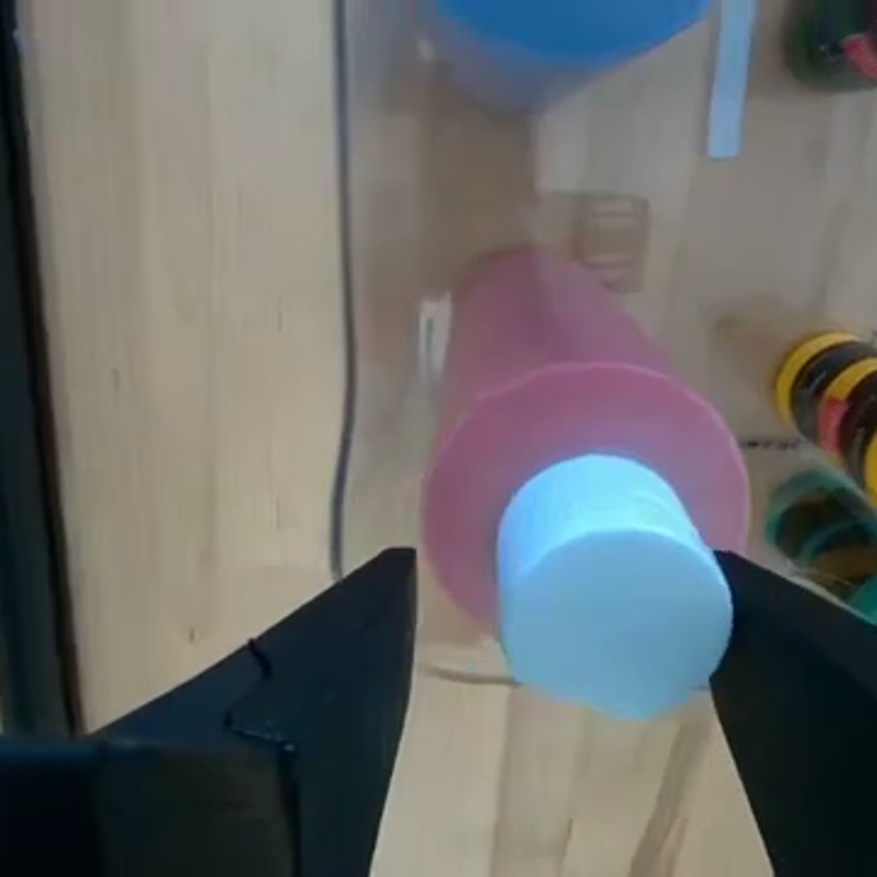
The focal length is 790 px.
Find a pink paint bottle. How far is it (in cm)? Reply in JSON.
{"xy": [585, 498], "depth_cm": 9.2}
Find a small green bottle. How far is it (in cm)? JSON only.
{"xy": [868, 45], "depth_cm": 17.5}
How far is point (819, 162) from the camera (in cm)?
22.8
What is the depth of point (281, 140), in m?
0.224
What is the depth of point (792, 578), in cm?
27.2
